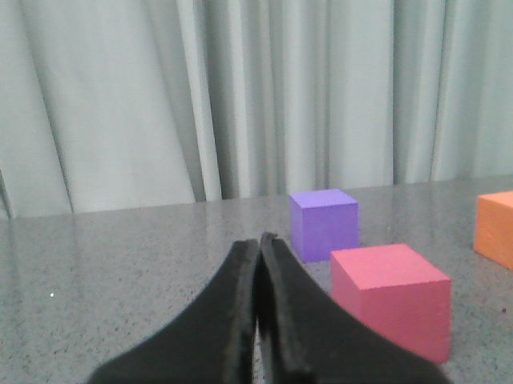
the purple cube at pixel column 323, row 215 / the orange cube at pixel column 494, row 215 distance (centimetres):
16.3
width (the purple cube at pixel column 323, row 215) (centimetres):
7.7
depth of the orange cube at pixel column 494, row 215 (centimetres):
38.5
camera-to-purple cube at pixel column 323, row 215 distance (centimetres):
40.6
